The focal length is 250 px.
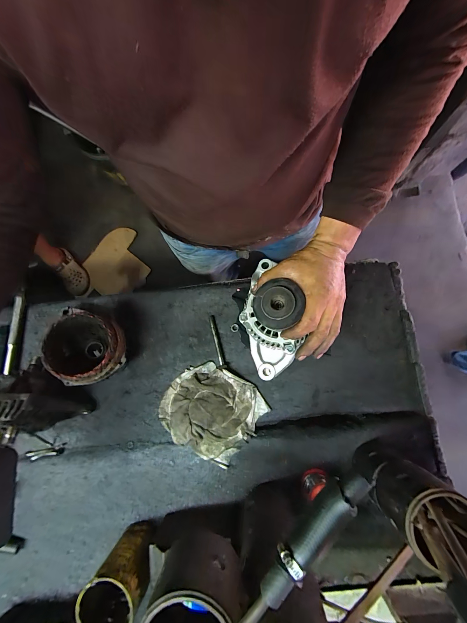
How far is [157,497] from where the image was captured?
435 mm

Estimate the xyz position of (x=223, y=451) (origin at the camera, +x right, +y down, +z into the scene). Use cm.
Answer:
(-1.8, 24.4, 44.3)

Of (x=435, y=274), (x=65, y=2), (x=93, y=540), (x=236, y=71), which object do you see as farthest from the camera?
(x=435, y=274)

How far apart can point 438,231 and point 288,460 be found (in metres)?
1.335

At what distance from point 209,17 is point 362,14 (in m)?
0.094

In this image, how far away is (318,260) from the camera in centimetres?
34.5

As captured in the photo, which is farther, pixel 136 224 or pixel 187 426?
pixel 136 224

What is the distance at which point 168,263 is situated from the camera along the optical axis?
1.334 metres

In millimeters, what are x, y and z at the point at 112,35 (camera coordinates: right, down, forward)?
(-74, -169, 155)

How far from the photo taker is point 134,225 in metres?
1.348

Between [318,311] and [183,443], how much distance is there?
1.055 feet

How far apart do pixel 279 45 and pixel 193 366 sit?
1.433ft

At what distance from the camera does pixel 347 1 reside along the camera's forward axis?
0.148m

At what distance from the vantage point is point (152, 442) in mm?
450

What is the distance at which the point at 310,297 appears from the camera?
1.095ft

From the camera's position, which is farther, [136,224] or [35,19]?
[136,224]

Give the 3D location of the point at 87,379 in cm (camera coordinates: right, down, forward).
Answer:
(-22.1, 10.3, 38.6)

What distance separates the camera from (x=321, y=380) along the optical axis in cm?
47.5

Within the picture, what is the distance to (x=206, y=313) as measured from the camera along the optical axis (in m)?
0.503

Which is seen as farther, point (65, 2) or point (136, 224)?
point (136, 224)

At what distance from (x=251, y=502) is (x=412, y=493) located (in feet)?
0.771

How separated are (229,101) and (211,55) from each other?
1.28 inches

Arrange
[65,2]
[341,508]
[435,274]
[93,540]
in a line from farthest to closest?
[435,274] → [93,540] → [341,508] → [65,2]
